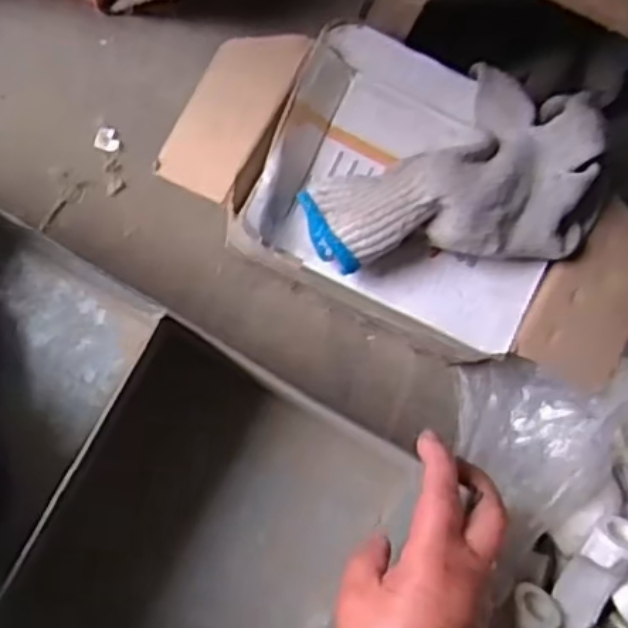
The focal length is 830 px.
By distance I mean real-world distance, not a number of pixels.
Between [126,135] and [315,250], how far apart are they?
18.1cm

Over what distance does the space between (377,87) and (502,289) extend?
0.130m

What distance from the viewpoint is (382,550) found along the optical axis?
0.427m

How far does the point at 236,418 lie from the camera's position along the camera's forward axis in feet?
1.753

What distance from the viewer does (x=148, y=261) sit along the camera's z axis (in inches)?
21.60

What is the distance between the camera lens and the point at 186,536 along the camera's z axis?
0.523 metres

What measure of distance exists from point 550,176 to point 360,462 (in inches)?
8.17

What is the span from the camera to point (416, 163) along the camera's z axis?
0.429 m

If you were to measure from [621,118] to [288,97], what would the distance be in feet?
0.801

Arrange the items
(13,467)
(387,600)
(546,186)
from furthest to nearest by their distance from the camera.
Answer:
(13,467)
(546,186)
(387,600)

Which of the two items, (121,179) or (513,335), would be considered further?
(121,179)

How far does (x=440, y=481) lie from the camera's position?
40.8cm

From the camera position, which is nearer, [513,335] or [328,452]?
[513,335]

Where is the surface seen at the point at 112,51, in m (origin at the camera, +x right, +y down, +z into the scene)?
(-0.135, -0.174, 0.554)

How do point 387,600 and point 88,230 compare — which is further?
point 88,230

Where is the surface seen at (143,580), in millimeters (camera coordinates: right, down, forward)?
(-108, 170, 508)

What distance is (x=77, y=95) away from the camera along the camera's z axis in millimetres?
551

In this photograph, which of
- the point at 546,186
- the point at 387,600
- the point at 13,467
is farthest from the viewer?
the point at 13,467

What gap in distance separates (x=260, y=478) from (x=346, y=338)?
0.109m

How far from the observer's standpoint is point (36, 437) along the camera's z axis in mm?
518

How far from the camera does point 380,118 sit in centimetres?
47.4

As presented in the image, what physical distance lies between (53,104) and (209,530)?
0.302 metres

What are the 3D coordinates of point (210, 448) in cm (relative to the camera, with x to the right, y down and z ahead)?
(-6.7, 8.8, 53.1)
